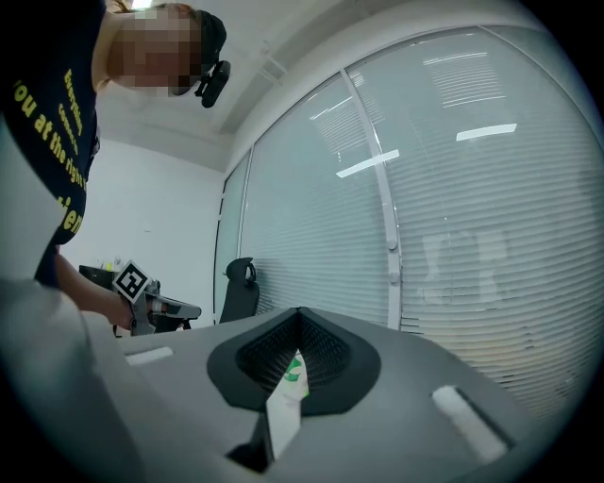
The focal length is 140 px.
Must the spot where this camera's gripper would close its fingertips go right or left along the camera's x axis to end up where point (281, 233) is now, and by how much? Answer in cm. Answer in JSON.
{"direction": "left", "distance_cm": 10.5}

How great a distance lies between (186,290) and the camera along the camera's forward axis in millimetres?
1488

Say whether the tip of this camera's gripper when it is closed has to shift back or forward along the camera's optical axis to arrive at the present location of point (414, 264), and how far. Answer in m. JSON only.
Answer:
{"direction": "forward", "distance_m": 0.236}

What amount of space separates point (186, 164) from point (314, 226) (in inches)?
90.97

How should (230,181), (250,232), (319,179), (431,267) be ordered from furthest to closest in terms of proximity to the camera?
(230,181) → (250,232) → (319,179) → (431,267)

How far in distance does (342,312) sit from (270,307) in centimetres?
46.6

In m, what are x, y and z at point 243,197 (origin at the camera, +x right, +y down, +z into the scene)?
(-0.553, -0.395, 1.252)

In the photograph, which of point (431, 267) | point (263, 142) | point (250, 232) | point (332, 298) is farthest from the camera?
point (263, 142)

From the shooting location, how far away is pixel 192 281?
1.563 meters

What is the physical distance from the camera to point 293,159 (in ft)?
2.656

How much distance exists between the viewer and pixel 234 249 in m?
1.244

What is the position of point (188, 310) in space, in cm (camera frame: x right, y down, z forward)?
(-23.6, 14.8, 23.0)

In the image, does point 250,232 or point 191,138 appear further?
point 191,138

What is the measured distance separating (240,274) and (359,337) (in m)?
0.830

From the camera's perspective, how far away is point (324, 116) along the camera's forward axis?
0.672 meters

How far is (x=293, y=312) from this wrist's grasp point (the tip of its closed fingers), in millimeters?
10

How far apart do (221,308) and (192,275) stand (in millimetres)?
602

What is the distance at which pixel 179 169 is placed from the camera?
156.7 centimetres

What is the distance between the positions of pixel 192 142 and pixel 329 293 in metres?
3.066

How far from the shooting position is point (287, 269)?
719 millimetres

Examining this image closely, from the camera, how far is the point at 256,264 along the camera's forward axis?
0.940 meters

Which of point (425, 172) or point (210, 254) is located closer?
point (425, 172)

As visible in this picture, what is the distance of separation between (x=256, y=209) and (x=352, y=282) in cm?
86.5

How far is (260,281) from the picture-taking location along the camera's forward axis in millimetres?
878

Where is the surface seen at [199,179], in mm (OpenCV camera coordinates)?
(-1523, -894, 1760)

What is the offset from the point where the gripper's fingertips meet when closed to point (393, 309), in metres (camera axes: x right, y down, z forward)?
(0.277, 0.155, 0.246)

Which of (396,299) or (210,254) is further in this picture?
(210,254)
